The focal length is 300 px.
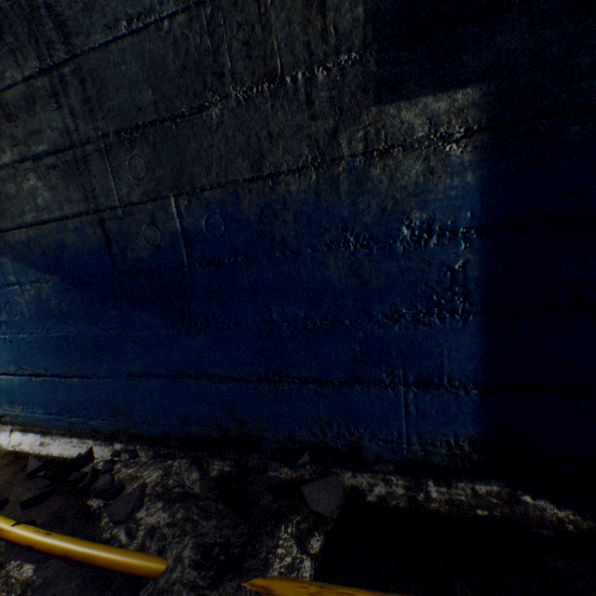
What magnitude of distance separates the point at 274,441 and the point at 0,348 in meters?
2.12

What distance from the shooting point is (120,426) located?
6.51 ft

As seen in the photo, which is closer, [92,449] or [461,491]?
[461,491]

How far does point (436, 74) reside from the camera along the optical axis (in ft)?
3.36

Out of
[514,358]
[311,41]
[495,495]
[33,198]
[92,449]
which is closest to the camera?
[311,41]

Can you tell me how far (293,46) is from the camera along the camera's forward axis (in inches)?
44.4

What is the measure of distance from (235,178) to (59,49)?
3.40ft

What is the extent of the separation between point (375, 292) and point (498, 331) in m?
0.49

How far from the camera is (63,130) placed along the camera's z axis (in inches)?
59.9

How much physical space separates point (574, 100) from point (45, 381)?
10.3ft

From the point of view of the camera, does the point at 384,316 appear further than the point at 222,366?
No

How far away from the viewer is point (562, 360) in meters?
1.14

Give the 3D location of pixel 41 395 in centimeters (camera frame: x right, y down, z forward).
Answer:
(-185, 70, 215)

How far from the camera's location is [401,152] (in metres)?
1.11

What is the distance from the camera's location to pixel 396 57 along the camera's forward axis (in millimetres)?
1046

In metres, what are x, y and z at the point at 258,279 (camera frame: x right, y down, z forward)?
(-0.19, -0.09, 1.42)

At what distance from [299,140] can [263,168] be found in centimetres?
19

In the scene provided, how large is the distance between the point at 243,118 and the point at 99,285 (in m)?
1.24

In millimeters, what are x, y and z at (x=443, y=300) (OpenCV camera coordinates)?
(589, 9, 1205)

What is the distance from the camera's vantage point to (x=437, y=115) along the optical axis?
1054mm

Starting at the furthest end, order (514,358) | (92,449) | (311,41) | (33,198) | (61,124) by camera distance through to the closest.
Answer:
(92,449)
(33,198)
(61,124)
(514,358)
(311,41)

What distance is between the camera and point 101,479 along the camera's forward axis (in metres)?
1.79

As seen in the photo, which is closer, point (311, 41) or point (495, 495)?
point (311, 41)
